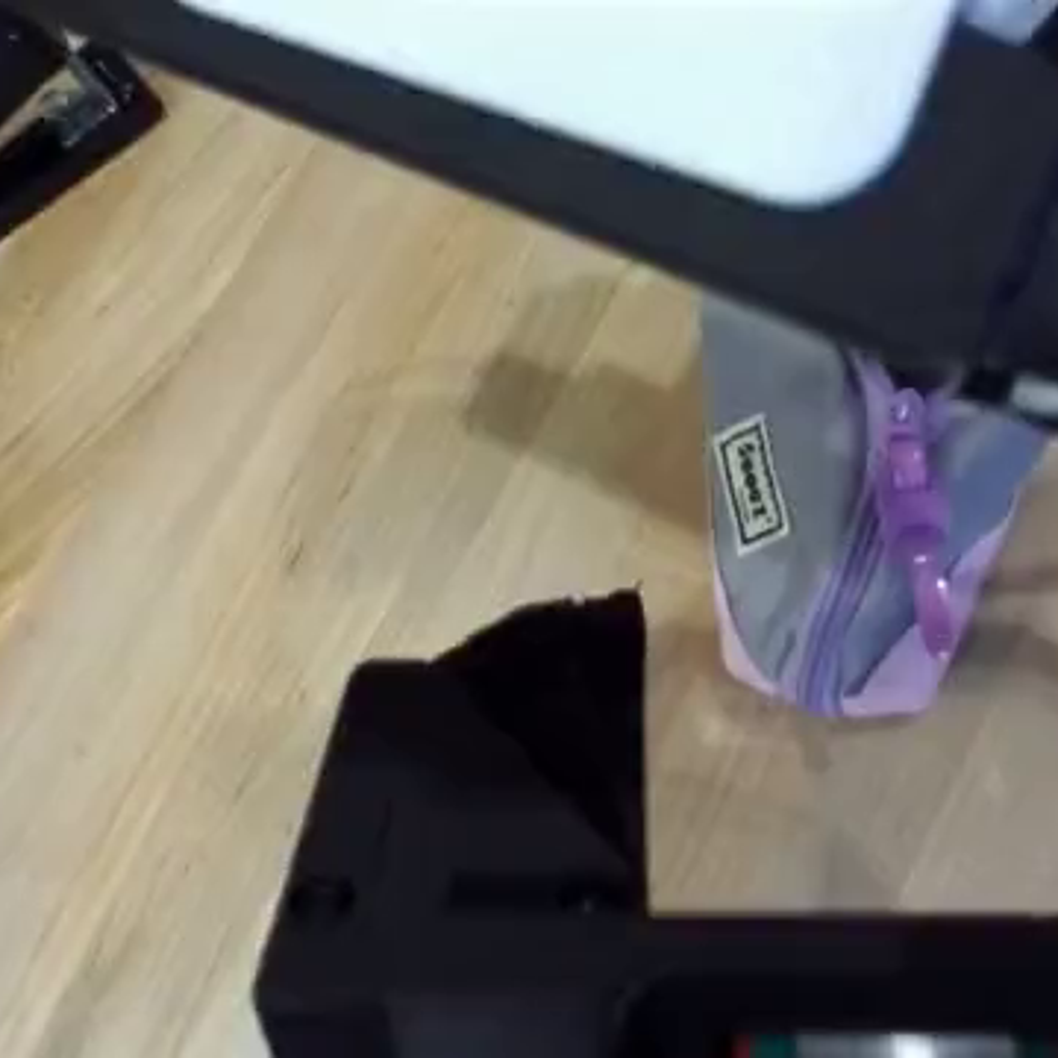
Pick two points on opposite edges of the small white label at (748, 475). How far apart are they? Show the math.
Actual size ~ 4.0 cm
Endpoints: (736, 423), (765, 543)
Size in pixels = sqrt((765 - 736)**2 + (543 - 423)**2) = 123 px
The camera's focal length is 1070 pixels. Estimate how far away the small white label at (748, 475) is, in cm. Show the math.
Distance from the camera = focal length * actual size / size in pixels = 1070 * 4.0 / 123 = 34.8 cm
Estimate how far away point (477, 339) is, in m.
0.40
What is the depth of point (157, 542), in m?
0.40
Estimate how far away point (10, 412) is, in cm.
41.2
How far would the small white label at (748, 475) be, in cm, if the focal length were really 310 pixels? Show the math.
Distance from the camera = focal length * actual size / size in pixels = 310 * 4.0 / 123 = 10.1 cm
